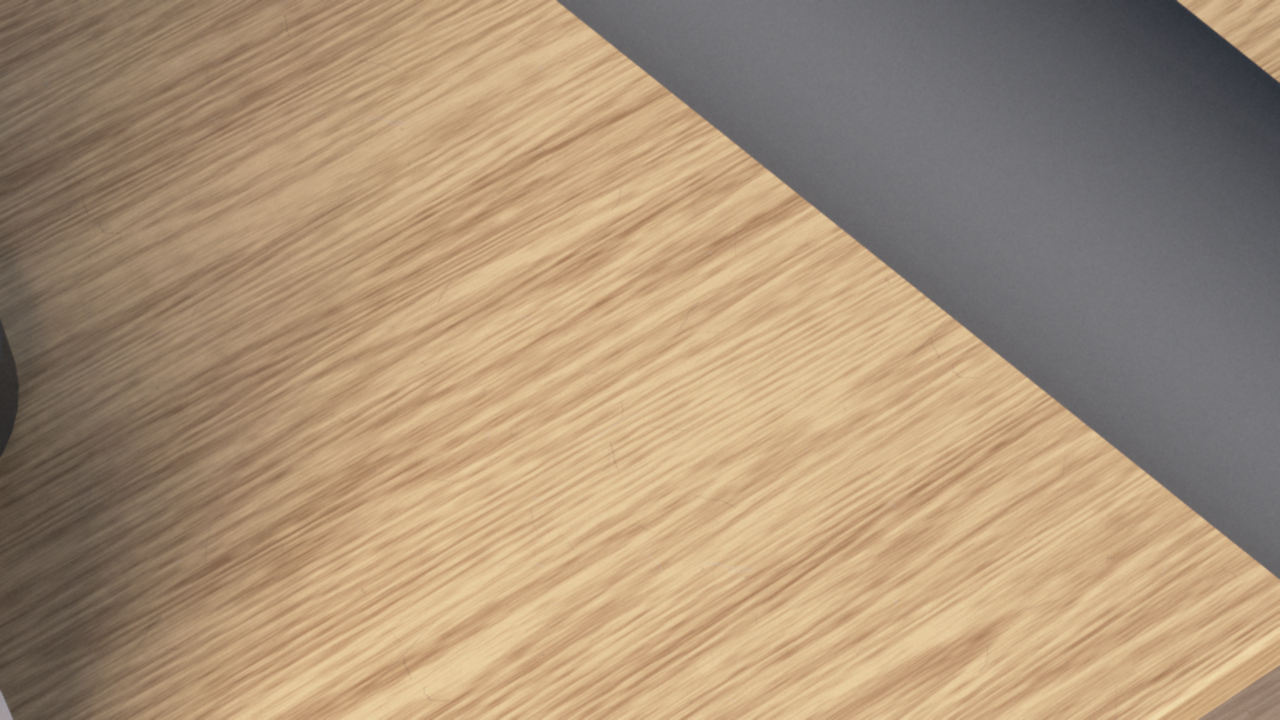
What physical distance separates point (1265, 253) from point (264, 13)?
0.60 metres

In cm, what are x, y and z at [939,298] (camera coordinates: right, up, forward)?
(4.0, 0.8, 40.9)

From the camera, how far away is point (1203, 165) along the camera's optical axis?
38.7 cm

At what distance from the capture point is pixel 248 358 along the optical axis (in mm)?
883

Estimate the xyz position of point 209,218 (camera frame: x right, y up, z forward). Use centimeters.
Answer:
(-12.6, 4.2, 90.6)

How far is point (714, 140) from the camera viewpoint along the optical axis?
92.1 centimetres

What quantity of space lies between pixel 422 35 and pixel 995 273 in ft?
1.85

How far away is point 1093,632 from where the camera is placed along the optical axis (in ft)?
2.76

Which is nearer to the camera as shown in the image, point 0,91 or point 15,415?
point 15,415

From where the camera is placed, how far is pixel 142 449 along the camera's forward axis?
0.87 meters

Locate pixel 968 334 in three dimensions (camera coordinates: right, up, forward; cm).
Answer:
(9.5, 0.7, 88.9)

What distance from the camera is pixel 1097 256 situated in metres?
0.39

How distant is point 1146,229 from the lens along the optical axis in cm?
38.6

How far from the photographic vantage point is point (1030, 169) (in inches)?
15.23

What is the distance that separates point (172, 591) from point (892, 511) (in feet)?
0.66

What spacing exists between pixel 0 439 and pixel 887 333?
0.829 feet

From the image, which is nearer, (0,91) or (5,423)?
(5,423)

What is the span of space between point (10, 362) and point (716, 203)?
209mm

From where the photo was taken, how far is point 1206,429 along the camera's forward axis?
394mm

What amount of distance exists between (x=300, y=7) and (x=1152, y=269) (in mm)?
590
